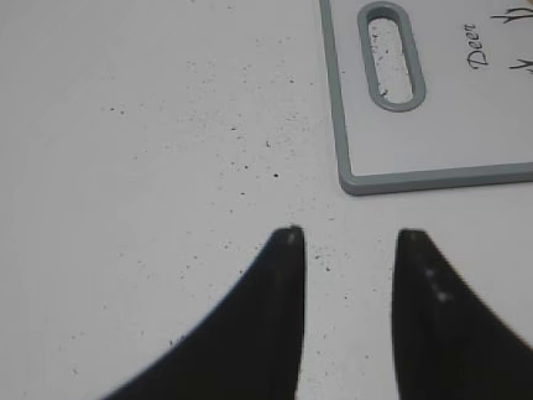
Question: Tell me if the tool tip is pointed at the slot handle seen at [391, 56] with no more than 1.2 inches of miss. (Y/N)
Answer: N

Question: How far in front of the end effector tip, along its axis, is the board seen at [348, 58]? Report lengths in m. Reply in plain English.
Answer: The fingertips would draw even with the board seen at [348, 58] after a forward move of 0.331 metres.

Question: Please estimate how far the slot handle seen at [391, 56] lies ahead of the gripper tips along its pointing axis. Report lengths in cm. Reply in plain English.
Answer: Counting only the direction the gripper points, the slot handle seen at [391, 56] is ahead of the jaw tips by 33.6 centimetres.

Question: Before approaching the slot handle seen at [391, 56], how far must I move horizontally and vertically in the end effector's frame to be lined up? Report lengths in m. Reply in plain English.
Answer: The sideways and vertical offset from the gripper's axis to the slot handle seen at [391, 56] is 0.036 metres to the right and 0.048 metres down.

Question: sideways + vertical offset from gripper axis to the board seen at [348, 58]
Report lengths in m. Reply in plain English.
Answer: The alignment correction needed for the board seen at [348, 58] in the gripper's own frame is 0.004 metres to the right and 0.048 metres down.

